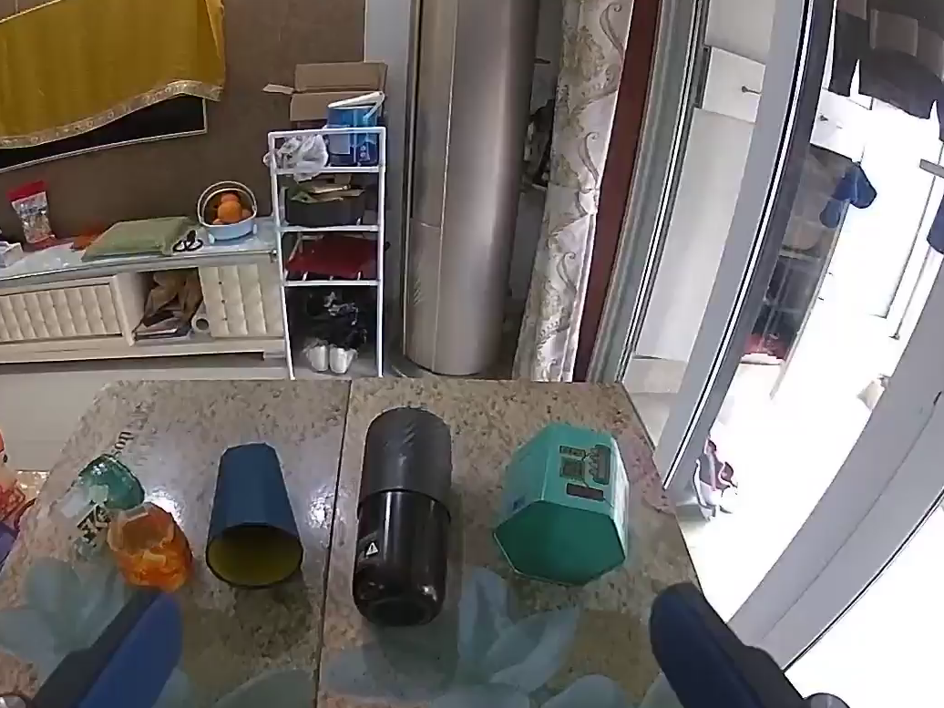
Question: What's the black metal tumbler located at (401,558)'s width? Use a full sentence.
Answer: In reality, the black metal tumbler located at (401,558) is 2.7 inches wide.

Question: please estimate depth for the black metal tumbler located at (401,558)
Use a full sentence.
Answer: Relative to the camera, the black metal tumbler located at (401,558) sits at a depth of 15.1 inches.

